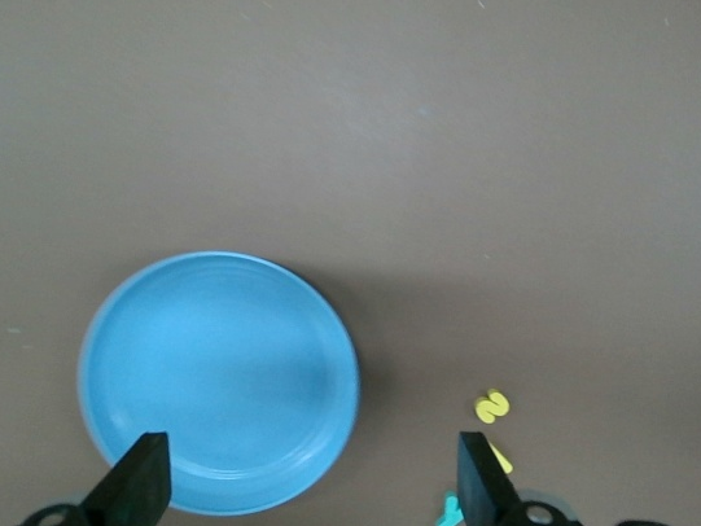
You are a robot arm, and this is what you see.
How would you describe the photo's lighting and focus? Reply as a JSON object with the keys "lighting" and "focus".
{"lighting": "dim and soft, with gentle shadows", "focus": "slightly soft"}
From this vantage point, how far off is point (467, 498)? A rough figure will do.
The camera is 5 in from point (467, 498).
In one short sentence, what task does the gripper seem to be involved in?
It seems to be picking up or placing small colourful pieces near a plate.
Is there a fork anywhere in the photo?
No, there isn't.
